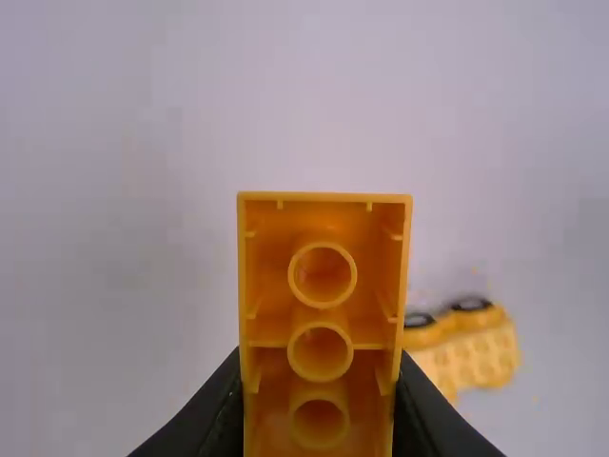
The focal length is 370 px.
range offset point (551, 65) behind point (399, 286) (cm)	24.7
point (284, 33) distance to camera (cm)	26.7
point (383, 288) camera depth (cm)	8.4
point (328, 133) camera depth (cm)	27.1
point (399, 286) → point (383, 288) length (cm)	0.7
